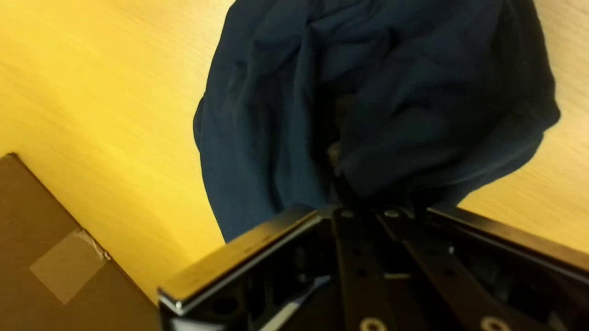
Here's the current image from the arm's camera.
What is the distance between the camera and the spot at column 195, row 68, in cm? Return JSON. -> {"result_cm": 32.3}
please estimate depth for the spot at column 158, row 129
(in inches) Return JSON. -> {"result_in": 14.6}
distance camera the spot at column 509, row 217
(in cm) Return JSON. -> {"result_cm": 31.0}
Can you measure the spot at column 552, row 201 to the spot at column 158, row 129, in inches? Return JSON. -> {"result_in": 15.3}
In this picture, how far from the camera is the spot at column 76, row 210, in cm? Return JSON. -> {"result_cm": 48.1}
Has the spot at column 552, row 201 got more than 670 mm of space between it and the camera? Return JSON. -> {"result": false}
